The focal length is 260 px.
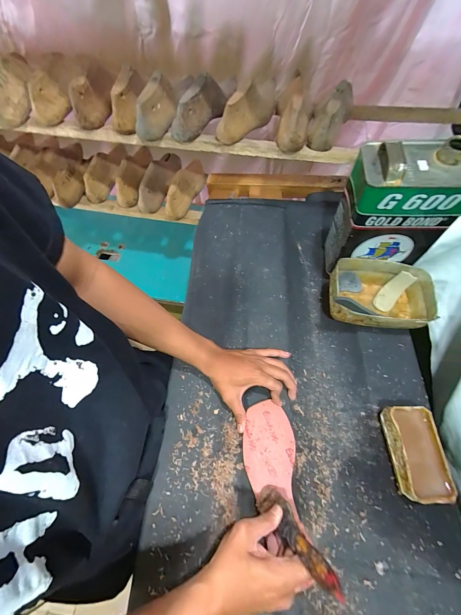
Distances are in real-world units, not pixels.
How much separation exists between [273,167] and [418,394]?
0.779 meters

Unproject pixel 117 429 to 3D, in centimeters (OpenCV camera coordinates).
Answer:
(-12.3, 13.2, 28.4)

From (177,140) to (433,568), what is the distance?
80.9 centimetres

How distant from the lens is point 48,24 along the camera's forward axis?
1.966 feet

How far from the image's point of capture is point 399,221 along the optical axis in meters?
0.421

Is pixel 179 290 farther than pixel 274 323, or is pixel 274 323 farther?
pixel 179 290

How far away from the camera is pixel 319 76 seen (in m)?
0.726

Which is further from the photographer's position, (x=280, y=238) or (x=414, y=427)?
(x=280, y=238)

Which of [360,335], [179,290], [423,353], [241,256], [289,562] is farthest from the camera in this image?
[179,290]

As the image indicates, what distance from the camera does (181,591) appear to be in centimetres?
28.2

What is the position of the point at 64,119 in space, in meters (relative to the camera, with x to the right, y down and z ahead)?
(-0.347, -0.392, 0.545)

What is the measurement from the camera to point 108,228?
1.045 m

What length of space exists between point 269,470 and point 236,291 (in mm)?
341

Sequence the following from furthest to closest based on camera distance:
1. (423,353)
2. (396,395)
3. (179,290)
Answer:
(179,290)
(423,353)
(396,395)

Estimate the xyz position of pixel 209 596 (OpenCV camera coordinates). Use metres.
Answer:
(-0.023, 0.307, 0.278)

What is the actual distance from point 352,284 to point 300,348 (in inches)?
6.81

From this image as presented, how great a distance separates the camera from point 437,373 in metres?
0.672

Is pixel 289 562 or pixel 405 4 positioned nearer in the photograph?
pixel 289 562

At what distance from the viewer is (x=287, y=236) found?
655 mm

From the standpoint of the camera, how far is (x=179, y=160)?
81.7 centimetres

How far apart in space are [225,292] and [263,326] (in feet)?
0.380

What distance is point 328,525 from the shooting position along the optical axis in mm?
401

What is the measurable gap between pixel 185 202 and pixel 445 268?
662mm
